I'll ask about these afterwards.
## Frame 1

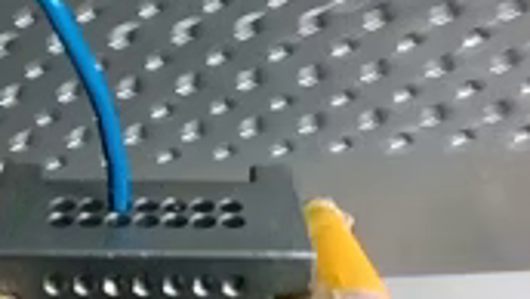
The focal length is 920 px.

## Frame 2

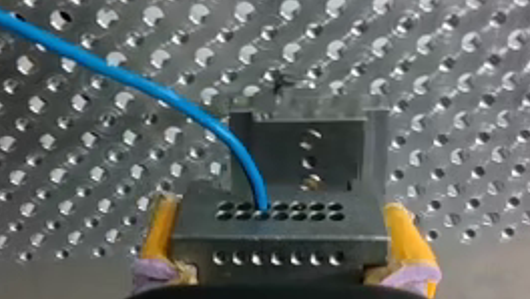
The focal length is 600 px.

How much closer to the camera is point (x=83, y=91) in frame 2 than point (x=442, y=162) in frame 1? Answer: 51mm
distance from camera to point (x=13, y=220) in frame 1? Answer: 117mm
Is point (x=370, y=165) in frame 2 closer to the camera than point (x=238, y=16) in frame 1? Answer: yes
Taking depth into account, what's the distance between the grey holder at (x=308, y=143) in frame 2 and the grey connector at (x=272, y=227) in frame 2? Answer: 50mm
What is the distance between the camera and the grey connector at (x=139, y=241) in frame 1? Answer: 116mm
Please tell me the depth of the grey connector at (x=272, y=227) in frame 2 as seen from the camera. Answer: 117mm
